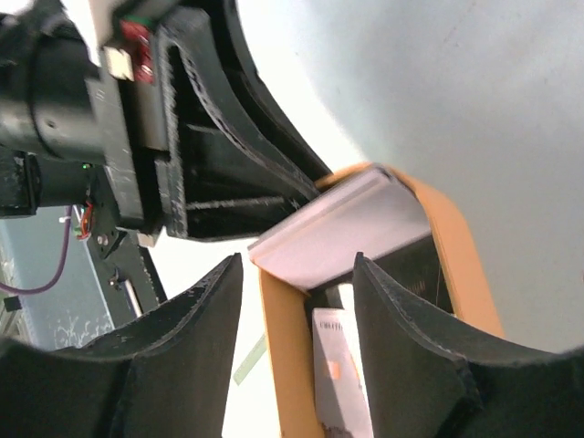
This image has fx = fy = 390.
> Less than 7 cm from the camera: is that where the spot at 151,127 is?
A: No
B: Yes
A
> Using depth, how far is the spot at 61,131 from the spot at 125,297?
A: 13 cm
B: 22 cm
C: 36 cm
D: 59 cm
C
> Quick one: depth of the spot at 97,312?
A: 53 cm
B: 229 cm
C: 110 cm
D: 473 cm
A
